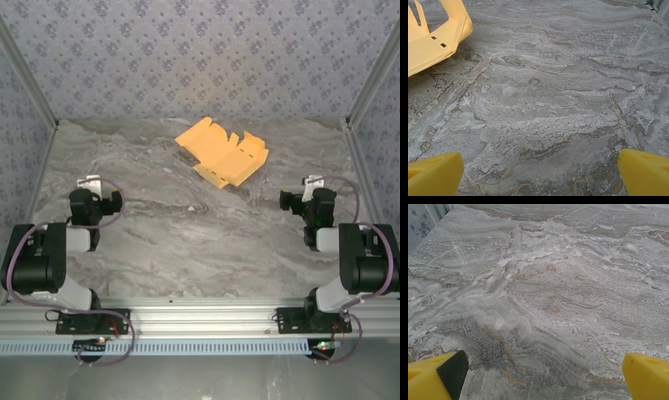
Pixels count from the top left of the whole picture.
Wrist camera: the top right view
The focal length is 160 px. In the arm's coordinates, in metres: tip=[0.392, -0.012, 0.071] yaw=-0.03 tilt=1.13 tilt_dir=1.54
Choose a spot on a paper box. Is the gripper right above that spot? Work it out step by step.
Paper box: pixel (428, 49)
Spot straight below the gripper: (541, 180)
Gap right in the picture ≈ -0.163 m
Gap up in the picture ≈ 0.174 m
Picture right, in the arm's axes = (cos(yaw), sin(yaw)) = (cos(-0.03), sin(-0.03)) = (1.000, -0.030)
Picture up, in the arm's axes = (-sin(yaw), cos(yaw)) = (0.030, 1.000)
Move = gap right × picture right + gap up × picture up = -0.163 × (1.000, -0.030) + 0.174 × (0.030, 1.000) = (-0.158, 0.179) m
New position = tip + move = (0.392, -0.012) + (-0.158, 0.179) = (0.234, 0.167) m
Length of the move = √((-0.158)² + 0.179²) = 0.239 m
Lined up (within 0.02 m)? 0.239 ≥ 0.02, so no
